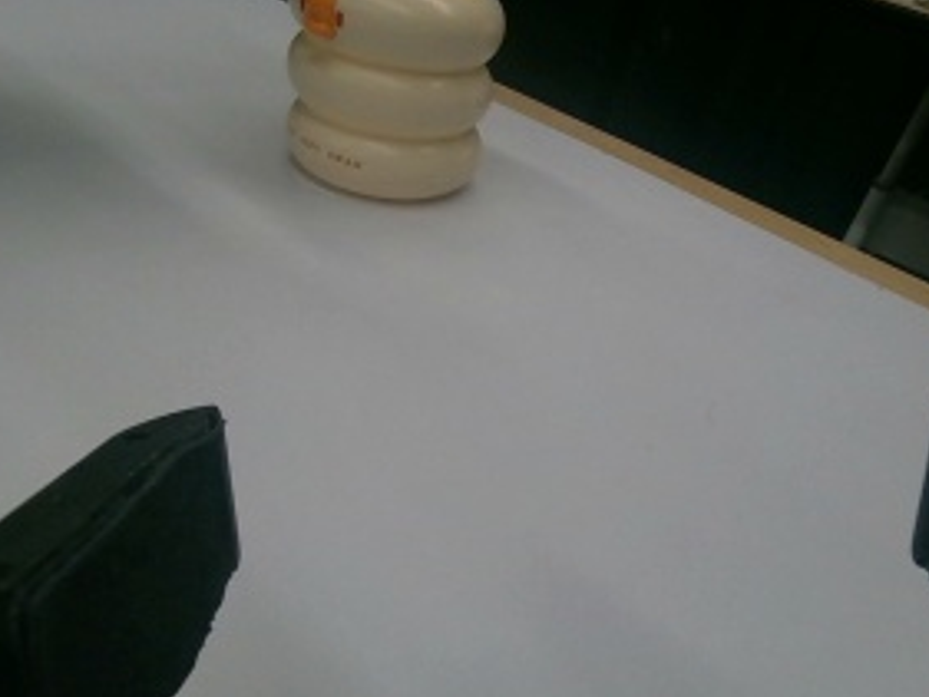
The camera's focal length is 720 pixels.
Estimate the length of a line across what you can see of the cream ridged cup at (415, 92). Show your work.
True size ≈ 9.3 cm
Opposite edges: (299, 92), (490, 92)
Size in pixels = 490 − 299 = 191 px
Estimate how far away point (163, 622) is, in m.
0.074
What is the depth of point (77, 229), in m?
0.290
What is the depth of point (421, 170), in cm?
35.7
